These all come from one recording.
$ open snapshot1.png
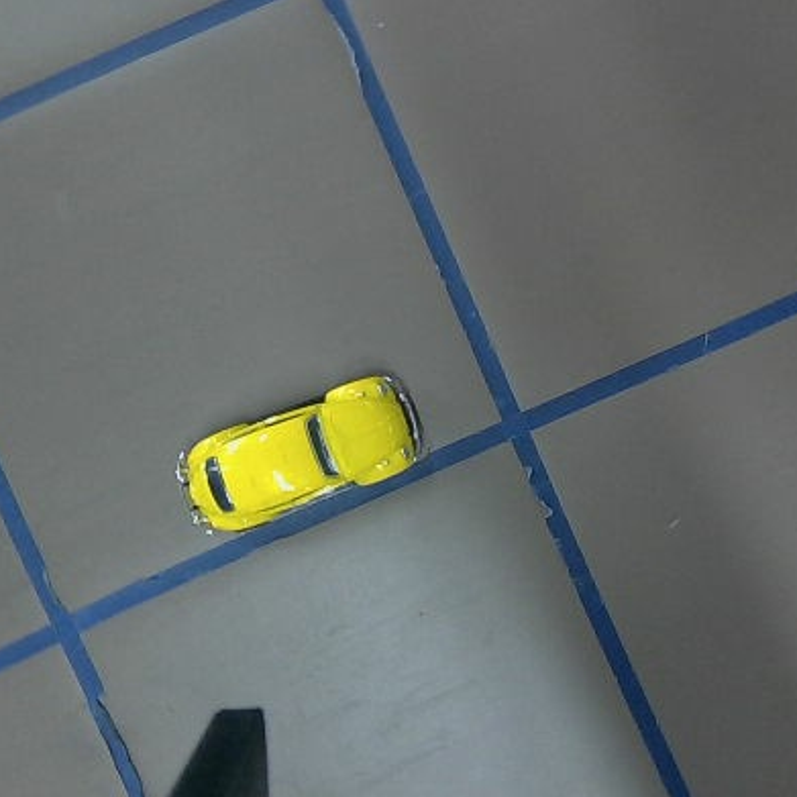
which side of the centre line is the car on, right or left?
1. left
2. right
1.
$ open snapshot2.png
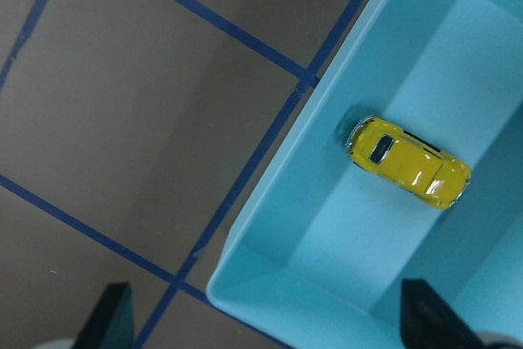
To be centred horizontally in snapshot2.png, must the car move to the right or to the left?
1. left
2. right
1.
